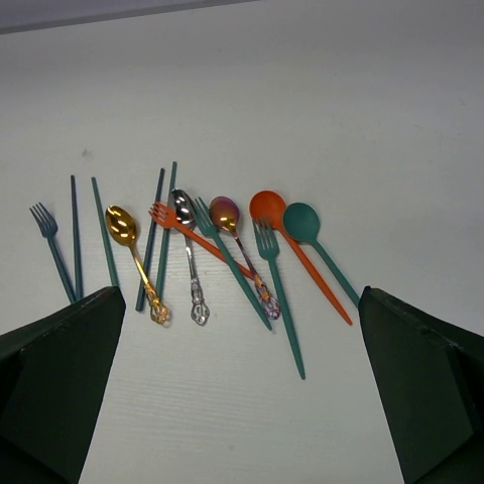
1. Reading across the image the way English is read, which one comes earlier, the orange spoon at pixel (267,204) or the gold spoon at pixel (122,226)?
the gold spoon
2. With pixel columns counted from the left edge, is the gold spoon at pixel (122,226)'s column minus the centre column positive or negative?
negative
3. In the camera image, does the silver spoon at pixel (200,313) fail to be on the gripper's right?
yes
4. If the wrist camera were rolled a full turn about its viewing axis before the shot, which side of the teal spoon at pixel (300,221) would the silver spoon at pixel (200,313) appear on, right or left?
left
